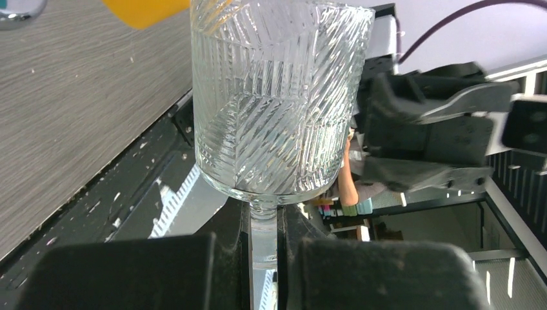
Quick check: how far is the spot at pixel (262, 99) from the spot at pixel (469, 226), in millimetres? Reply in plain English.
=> The spot at pixel (262, 99) and the spot at pixel (469, 226) sit about 4935 millimetres from each other.
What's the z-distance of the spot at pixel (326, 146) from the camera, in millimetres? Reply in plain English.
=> The spot at pixel (326, 146) lies at roughly 102 millimetres from the camera.
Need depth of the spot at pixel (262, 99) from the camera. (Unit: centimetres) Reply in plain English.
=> Looking through the camera, the spot at pixel (262, 99) is about 8.8 centimetres away.
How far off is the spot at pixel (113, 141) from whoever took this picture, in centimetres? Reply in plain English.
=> The distance from the camera to the spot at pixel (113, 141) is 37.9 centimetres.
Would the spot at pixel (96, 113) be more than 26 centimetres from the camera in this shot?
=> Yes.
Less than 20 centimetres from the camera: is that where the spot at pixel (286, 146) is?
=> Yes.
